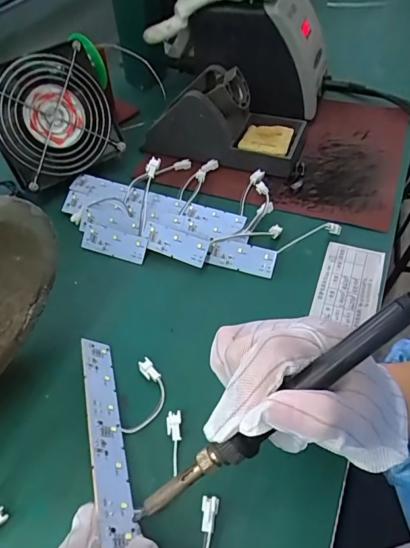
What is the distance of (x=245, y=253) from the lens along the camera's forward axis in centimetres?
38.2

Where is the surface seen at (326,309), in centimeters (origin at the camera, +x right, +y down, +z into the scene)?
(10.1, 2.9, 35.4)

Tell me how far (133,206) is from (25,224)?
0.176 metres

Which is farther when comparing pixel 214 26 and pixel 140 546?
pixel 214 26

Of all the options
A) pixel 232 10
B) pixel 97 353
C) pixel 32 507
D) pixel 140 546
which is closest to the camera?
pixel 140 546

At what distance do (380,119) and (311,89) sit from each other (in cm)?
10.5

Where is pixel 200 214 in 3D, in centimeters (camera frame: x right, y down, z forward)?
(-0.4, -5.9, 41.9)

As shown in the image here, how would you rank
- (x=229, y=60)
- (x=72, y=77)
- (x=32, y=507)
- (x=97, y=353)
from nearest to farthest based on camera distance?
1. (x=32, y=507)
2. (x=97, y=353)
3. (x=72, y=77)
4. (x=229, y=60)

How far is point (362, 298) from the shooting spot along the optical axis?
358 mm

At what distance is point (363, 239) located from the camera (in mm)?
400

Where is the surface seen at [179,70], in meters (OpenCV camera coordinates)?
(-0.033, -0.267, 0.563)

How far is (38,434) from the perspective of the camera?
0.304 metres

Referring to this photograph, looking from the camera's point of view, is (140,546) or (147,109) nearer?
(140,546)

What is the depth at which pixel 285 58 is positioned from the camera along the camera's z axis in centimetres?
49.1

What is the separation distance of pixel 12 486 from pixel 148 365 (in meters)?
0.116

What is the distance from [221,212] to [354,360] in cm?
24.2

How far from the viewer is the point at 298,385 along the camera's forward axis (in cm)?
20.9

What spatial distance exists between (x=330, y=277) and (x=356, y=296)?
2.8 centimetres

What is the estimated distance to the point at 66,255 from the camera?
0.409 meters

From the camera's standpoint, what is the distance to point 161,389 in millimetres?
314

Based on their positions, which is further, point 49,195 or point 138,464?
point 49,195

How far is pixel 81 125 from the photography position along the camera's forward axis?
450mm

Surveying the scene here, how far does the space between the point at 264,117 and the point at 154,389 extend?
0.345m
